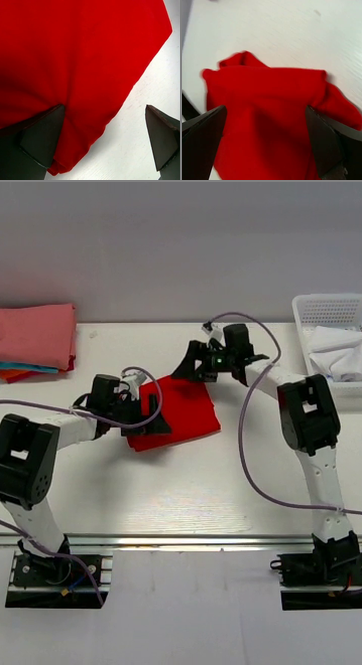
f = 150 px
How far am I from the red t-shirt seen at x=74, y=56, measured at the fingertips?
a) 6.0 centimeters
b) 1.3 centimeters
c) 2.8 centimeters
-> a
